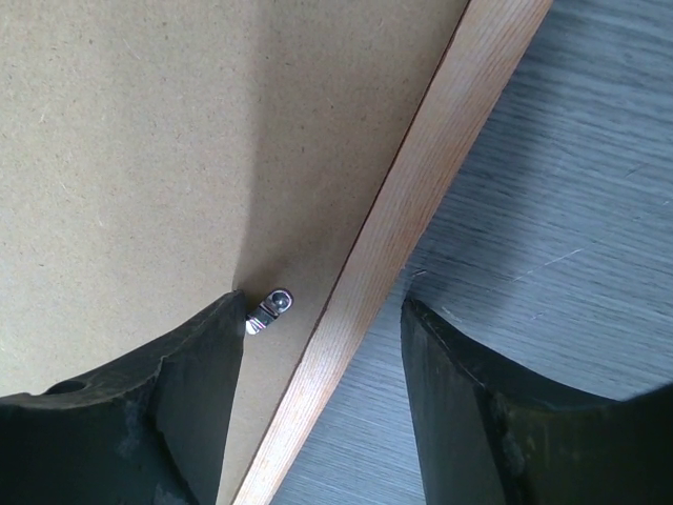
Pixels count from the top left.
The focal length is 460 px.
Q1. For the small metal clip at pixel x=272, y=307, what's the left/right correction for the gripper?
A1. Left by 1.6cm

